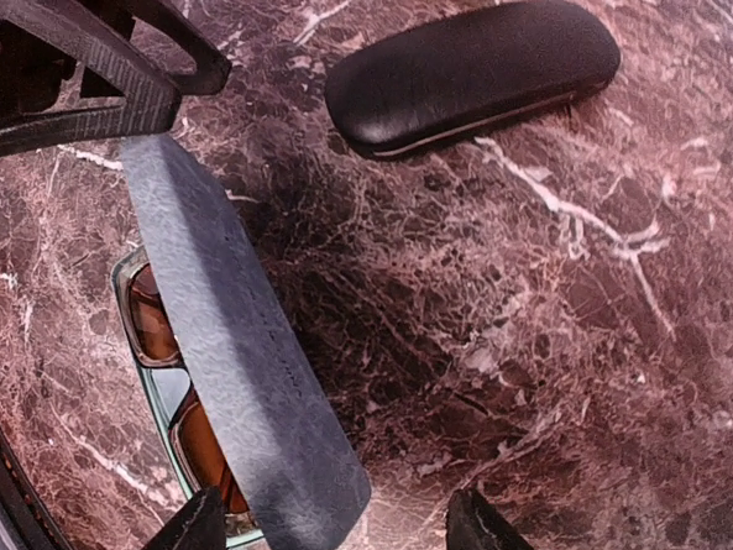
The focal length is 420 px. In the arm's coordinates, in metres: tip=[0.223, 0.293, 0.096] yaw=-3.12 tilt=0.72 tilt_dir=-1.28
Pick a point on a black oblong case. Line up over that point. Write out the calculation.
Black oblong case: pixel (449, 79)
Spot straight below the gripper: (380, 463)
Offset right in the image ≈ 0.042 m
Offset up in the image ≈ 0.165 m
Image right, in the arm's axes = (cos(yaw), sin(yaw)) = (cos(-3.12), sin(-3.12)) = (-1.000, -0.022)
Image up, in the arm's axes = (-sin(yaw), cos(yaw)) = (0.022, -1.000)
Move = offset right × image right + offset up × image up = 0.042 × (-1.000, -0.022) + 0.165 × (0.022, -1.000) = (-0.038, -0.166) m
Goal = tip + move = (0.223, 0.293) + (-0.038, -0.166) = (0.185, 0.127) m
Length of the move = √((-0.038)² + (-0.166)²) = 0.170 m
Lined up to begin with (within 0.02 m)? 0.170 ≥ 0.02, so no
